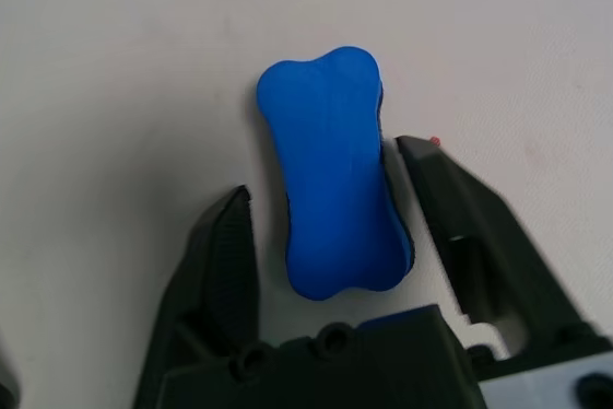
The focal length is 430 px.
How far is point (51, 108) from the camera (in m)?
0.169
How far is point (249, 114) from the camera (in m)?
0.163
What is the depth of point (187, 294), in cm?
8.8
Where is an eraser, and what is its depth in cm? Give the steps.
Position in the image: (330, 186)
Edge pixels: (313, 59), (355, 287)
Size in pixels = sqrt((355 - 313)**2 + (287 - 59)**2) = 232 px
True size ~ 7.4 cm
Distance from the camera = focal length * true size / size in pixels = 430 * 7.4 / 232 = 13.7 cm
